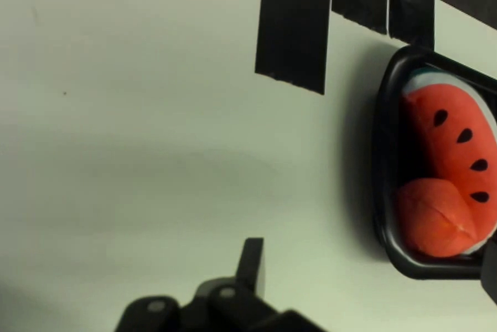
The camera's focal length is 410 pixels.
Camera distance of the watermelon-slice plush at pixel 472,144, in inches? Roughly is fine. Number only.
10
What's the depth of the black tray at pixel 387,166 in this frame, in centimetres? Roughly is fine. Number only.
25
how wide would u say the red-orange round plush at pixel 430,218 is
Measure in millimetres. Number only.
43
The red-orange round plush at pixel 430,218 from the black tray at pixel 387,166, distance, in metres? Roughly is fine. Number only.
0.04
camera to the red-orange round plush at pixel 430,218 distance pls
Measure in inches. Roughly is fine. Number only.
10
